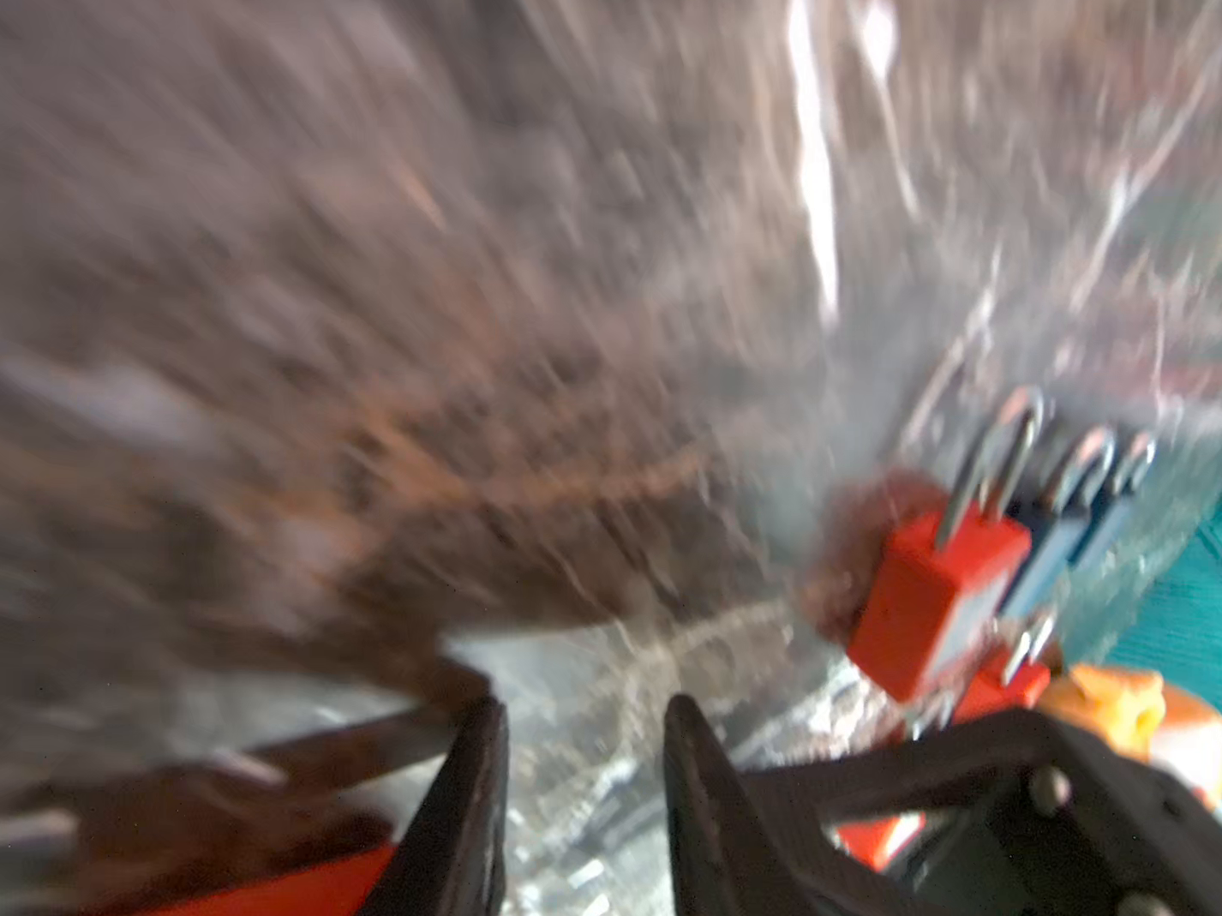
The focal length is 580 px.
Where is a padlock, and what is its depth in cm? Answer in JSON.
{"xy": [955, 553], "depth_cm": 15.2}
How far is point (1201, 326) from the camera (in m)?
0.252
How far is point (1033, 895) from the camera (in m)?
0.106
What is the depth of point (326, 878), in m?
0.088
